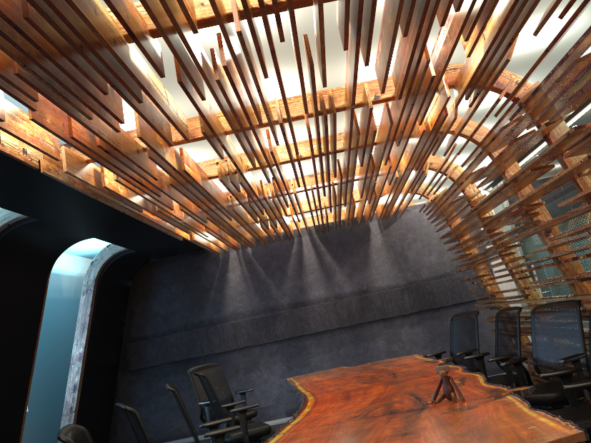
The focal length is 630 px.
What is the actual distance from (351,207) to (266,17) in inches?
275

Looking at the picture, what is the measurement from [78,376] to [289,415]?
3.47 metres

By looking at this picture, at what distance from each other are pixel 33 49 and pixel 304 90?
172cm

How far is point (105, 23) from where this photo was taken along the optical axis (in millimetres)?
2898

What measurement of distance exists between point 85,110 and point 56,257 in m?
4.86

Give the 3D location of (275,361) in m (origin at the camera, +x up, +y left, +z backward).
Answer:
(-2.33, 0.34, -11.03)

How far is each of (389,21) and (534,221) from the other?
3302 millimetres

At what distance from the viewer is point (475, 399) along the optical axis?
421 centimetres

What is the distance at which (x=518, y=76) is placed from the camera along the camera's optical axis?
16.4ft

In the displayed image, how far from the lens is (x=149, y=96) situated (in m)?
3.61

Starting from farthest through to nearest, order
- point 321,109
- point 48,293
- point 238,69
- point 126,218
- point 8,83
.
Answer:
point 48,293, point 126,218, point 321,109, point 238,69, point 8,83

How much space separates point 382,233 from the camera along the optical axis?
11.2m

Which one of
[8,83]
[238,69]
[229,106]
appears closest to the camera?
[8,83]

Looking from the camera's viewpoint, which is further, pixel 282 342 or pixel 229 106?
pixel 282 342

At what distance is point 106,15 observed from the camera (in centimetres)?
294

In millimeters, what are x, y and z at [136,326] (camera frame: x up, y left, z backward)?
(-1808, 2760, -11261)

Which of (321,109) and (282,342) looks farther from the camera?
(282,342)

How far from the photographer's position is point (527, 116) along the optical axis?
4697 millimetres

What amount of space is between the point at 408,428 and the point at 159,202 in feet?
11.7

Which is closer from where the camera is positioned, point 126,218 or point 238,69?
point 238,69

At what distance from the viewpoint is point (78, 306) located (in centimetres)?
1204

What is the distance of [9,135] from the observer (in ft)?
13.7

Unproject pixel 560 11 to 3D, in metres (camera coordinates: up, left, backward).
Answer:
(1.78, -2.25, -5.13)
